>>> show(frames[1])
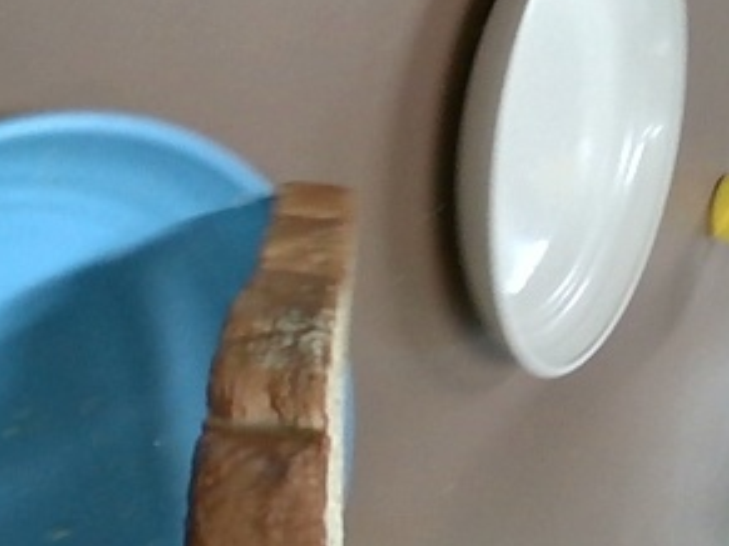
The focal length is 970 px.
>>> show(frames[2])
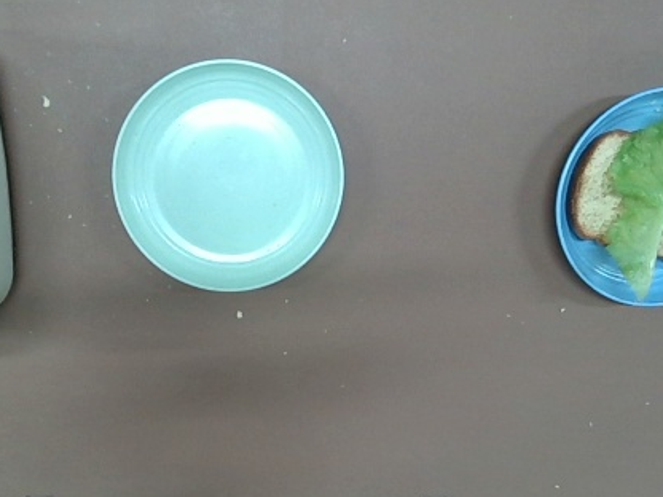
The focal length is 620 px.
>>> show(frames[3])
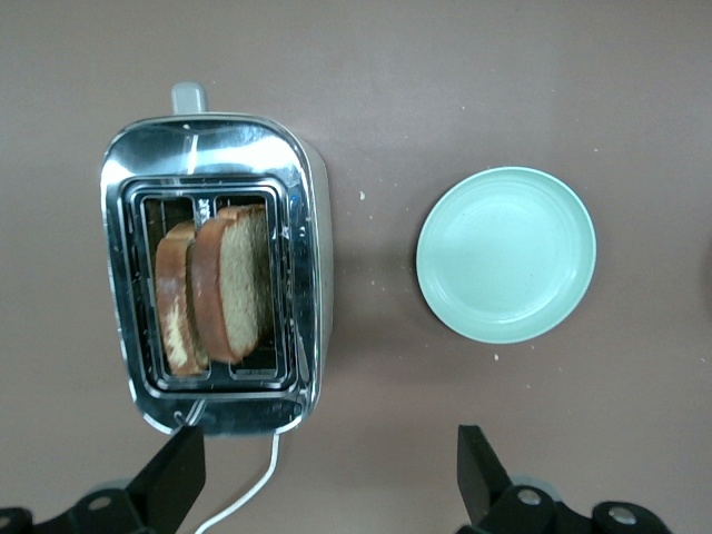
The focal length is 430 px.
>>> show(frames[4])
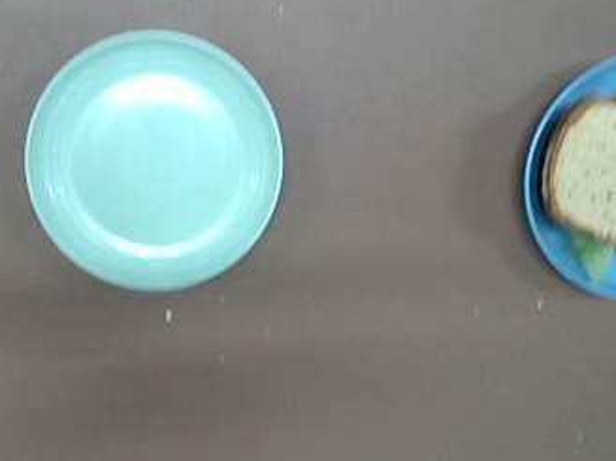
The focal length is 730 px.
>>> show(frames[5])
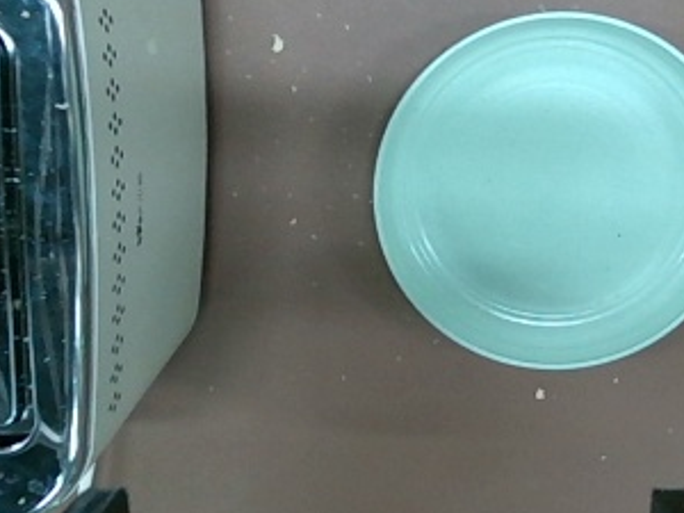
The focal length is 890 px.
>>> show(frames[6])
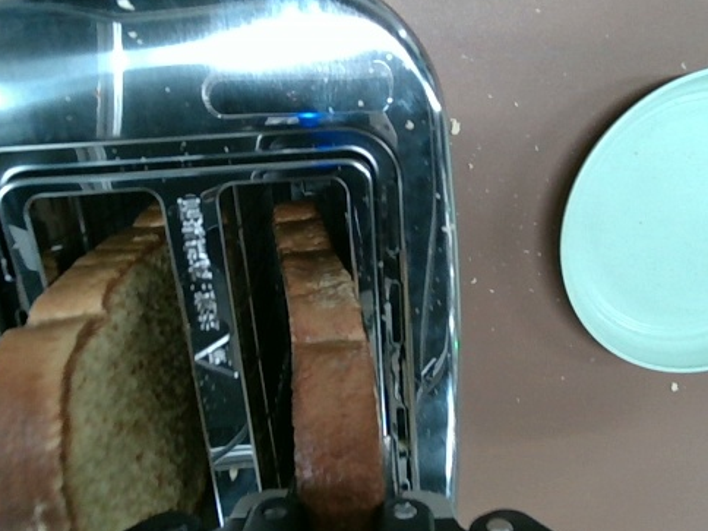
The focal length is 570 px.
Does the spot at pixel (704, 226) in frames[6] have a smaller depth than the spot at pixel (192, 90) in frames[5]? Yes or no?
yes

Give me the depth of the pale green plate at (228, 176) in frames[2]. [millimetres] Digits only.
545

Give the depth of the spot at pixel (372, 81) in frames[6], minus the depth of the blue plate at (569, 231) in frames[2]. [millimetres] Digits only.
-444

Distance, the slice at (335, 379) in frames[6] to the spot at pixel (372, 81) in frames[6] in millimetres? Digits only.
77

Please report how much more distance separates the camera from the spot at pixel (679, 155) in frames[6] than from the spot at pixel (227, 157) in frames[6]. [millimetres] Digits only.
184

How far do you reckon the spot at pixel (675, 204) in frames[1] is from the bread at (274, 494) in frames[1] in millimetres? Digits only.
539

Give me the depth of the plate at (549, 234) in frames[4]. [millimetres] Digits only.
627

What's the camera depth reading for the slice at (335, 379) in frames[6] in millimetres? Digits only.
130

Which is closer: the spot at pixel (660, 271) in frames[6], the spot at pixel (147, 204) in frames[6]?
spot at pixel (147, 204) in frames[6]

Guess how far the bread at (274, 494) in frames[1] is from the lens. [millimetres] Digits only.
120

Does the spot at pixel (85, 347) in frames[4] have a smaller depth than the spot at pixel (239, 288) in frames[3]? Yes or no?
no

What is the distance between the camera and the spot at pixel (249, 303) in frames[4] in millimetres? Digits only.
608

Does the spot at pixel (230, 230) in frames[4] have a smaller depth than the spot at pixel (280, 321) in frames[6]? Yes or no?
no

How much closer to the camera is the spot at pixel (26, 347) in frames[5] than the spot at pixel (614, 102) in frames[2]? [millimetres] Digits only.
239

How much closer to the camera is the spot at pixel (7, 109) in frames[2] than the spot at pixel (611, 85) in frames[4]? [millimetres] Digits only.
102

